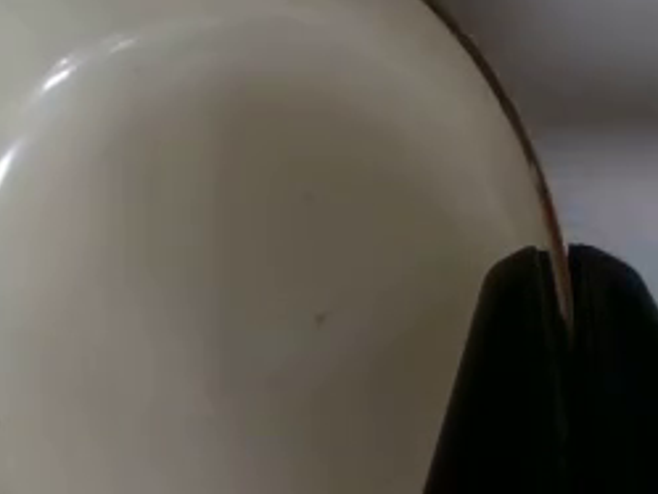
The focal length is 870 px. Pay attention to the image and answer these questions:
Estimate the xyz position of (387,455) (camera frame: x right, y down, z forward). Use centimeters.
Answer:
(1.2, 4.2, 17.2)

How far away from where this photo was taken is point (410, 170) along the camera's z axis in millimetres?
169

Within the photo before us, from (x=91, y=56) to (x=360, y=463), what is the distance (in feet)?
0.327

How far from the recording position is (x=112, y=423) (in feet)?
0.628

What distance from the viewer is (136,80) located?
0.191 metres

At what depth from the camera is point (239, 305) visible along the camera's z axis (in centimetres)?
18.8

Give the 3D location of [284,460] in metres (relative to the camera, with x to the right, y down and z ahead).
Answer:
(-0.009, 0.044, 0.181)

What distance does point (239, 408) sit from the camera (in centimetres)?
18.6

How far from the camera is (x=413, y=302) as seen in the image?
0.564 feet

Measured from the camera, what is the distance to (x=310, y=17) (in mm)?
172

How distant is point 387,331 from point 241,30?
6.7cm

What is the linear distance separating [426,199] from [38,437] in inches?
3.79

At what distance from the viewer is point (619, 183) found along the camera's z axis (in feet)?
1.466

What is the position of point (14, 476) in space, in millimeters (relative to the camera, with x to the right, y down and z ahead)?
(-64, 48, 192)

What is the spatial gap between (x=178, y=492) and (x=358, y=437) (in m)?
0.040

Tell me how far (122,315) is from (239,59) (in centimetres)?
5.9

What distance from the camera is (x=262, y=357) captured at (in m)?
0.186

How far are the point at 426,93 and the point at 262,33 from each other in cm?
3.8
